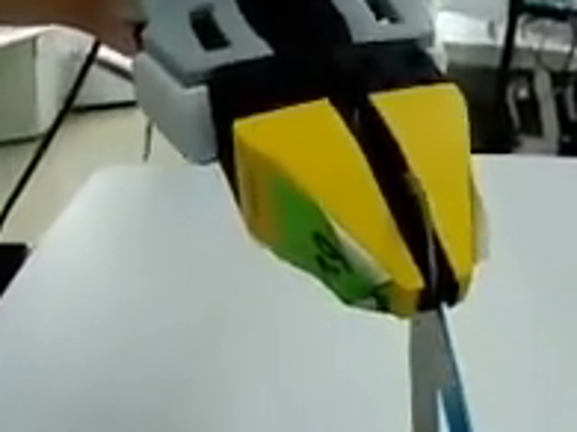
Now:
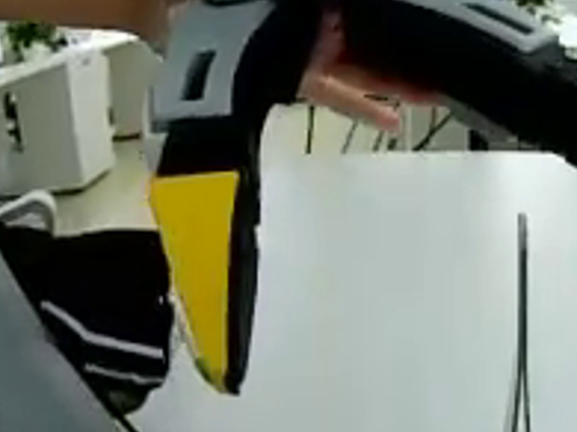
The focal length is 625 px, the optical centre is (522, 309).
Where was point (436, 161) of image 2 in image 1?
hidden
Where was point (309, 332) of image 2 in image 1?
[66, 354]
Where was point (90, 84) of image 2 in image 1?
out of view
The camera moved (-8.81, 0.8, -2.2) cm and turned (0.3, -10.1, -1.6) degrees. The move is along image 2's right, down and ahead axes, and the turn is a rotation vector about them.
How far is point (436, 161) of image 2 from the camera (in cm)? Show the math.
Match in image 1: hidden, so can't triangulate
Depth by eye ≈ 70.5 cm
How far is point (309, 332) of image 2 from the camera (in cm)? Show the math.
Match in image 1: (66, 354)
Lens distortion: too large to triangulate
Depth by eye ≈ 37.1 cm
